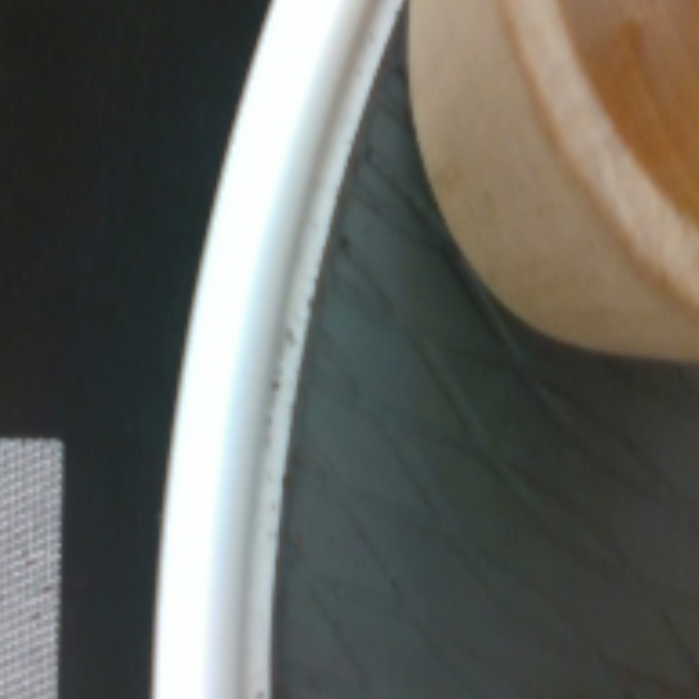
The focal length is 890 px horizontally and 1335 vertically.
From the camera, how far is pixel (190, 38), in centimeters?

32.2

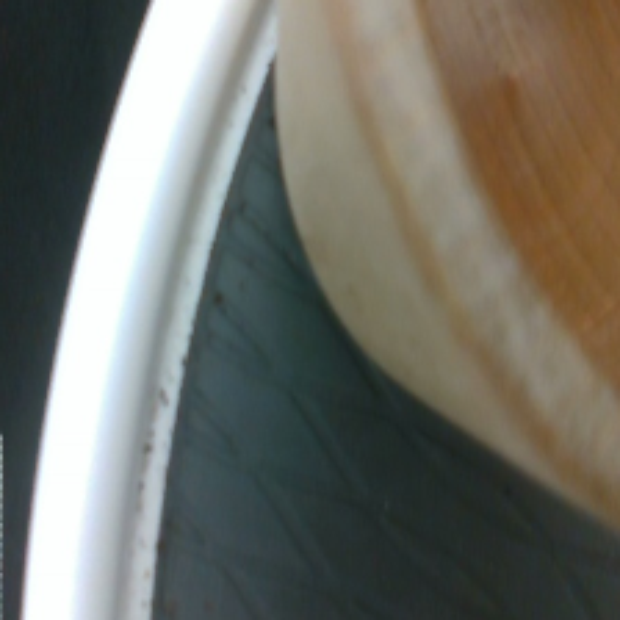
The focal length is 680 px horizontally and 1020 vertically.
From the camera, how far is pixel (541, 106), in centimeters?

8.8

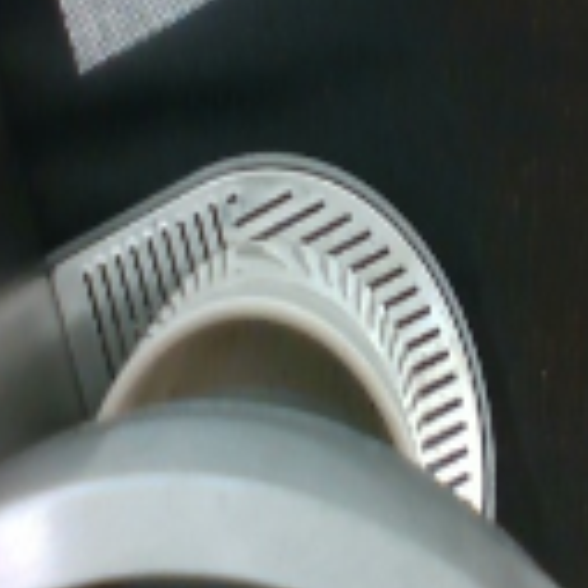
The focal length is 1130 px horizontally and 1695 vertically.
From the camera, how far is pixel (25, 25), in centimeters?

39.7

